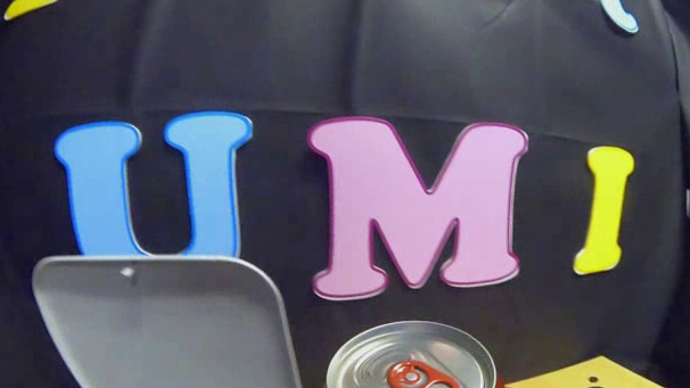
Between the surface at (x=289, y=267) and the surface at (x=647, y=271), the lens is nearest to the surface at (x=289, y=267).
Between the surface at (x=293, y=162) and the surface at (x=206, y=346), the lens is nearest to the surface at (x=206, y=346).
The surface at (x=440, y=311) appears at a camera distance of 57.3 centimeters.
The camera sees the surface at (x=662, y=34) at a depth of 56.2 centimeters.
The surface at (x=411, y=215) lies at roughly 53.3 centimeters from the camera.
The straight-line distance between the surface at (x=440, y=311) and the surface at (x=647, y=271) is 59.0 centimeters.
